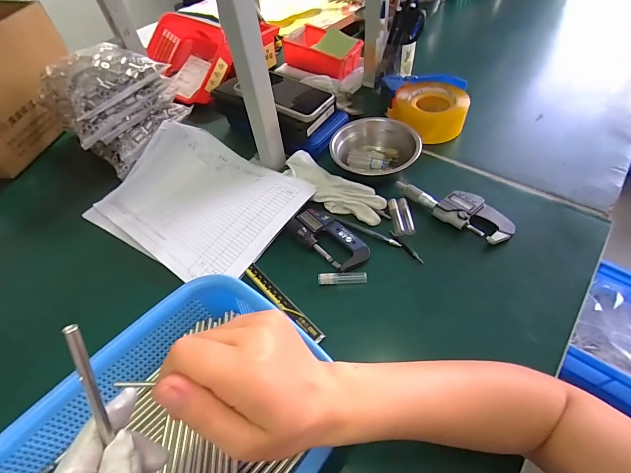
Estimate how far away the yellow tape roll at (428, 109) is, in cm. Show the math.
Opposite edges: (386, 111), (468, 111)
True size ≈ 13.5 cm
Size in pixels = 468 - 386 = 82 px
Focal length ≈ 330 px
Distance from the camera = focal length × true size / size in pixels = 330 × 13.5 / 82 = 54.3 cm
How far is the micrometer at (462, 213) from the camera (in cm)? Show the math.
Opposite edges: (397, 181), (512, 236)
True size ≈ 17.1 cm
Size in pixels = √((512 - 397)² + (236 - 181)²) = 127 px
Distance from the camera = focal length × true size / size in pixels = 330 × 17.1 / 127 = 44.4 cm
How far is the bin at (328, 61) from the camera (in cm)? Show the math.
Opposite edges: (282, 40), (360, 58)
True size ≈ 16.5 cm
Size in pixels = √((360 - 282)² + (58 - 40)²) = 80 px
Distance from the camera = focal length × true size / size in pixels = 330 × 16.5 / 80 = 68.1 cm
